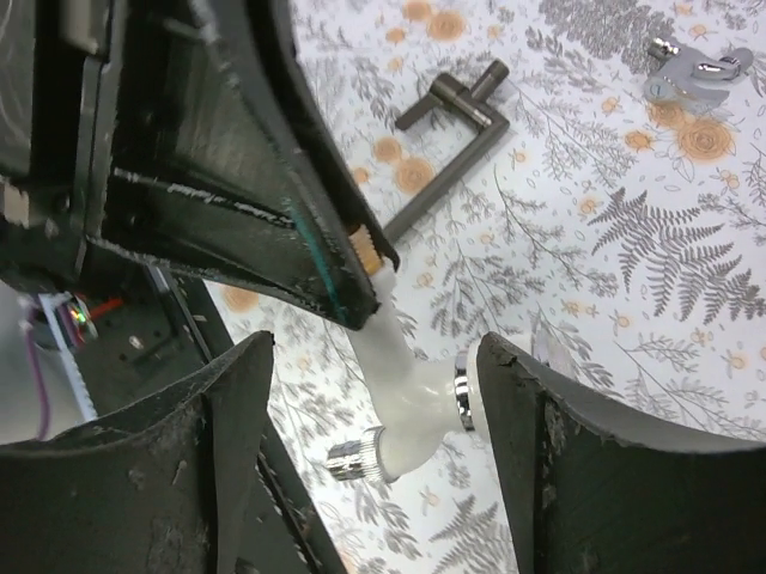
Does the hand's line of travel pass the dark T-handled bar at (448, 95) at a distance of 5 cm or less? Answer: No
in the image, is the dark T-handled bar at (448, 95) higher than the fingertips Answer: Yes
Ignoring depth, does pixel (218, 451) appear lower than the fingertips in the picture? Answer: Yes
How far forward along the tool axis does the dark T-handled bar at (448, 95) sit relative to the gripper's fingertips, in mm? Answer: Around 346 mm
